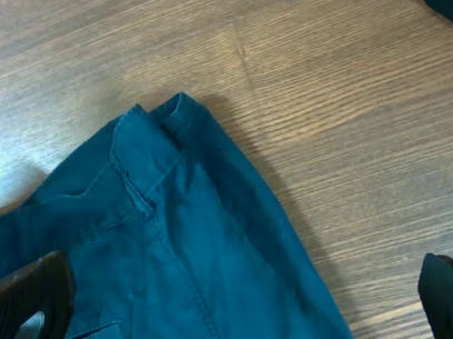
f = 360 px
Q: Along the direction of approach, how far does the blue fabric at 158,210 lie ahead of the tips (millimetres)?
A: 129 mm
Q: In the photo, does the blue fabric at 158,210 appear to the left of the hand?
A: yes
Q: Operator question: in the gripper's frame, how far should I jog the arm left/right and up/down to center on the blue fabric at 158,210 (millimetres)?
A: left 66 mm, down 75 mm
